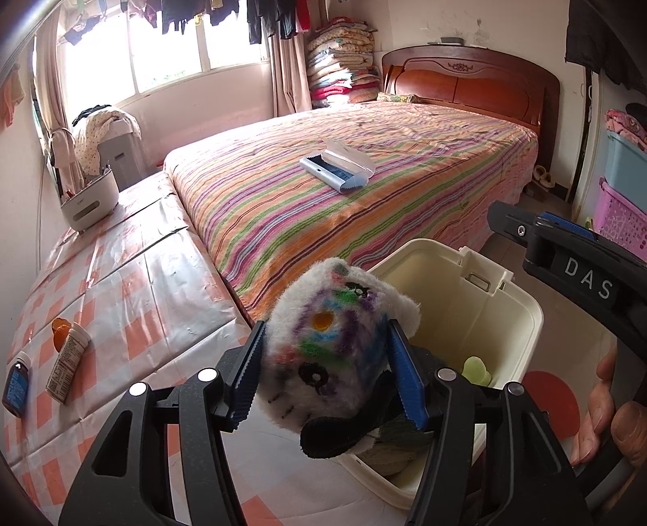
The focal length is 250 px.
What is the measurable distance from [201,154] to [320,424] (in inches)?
39.74

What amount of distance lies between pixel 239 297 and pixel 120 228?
41.8cm

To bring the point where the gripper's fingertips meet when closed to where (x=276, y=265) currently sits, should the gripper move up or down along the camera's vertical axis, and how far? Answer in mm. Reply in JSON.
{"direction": "up", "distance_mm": 36}

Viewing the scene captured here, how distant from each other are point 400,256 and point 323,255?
95 mm

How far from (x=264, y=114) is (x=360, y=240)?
2.794 m

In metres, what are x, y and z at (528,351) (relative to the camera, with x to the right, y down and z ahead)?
(0.167, 0.069, 0.144)

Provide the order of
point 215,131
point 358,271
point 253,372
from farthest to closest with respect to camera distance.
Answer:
point 215,131 > point 358,271 > point 253,372

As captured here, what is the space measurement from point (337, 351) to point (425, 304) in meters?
0.233

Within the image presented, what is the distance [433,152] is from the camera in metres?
0.525

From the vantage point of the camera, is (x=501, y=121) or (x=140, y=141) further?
(x=140, y=141)

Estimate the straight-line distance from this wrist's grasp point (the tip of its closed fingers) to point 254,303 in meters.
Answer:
0.162

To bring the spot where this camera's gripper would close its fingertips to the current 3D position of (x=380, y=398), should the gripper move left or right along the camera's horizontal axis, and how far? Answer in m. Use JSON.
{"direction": "right", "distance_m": 0.024}

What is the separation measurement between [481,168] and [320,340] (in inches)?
26.91

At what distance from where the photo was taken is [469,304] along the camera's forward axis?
24.7 cm

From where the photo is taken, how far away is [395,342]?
0.096 metres

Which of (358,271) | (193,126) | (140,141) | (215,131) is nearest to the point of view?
(358,271)

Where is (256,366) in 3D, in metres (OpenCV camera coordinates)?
(-0.027, 0.040, 0.091)

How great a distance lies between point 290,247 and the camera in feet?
0.960

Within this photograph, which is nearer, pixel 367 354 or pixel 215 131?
pixel 367 354

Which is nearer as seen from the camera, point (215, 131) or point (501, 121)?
point (501, 121)

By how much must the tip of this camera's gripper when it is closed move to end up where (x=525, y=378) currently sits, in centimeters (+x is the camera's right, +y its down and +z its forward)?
(15.6, 5.3, 0.1)

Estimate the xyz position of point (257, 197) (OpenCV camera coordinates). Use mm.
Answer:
(-112, -115, 394)

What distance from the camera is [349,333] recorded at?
0.101 m

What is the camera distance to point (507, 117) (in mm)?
1199

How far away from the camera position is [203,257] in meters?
0.300

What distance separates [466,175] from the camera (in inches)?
19.38

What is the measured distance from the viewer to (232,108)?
2169mm
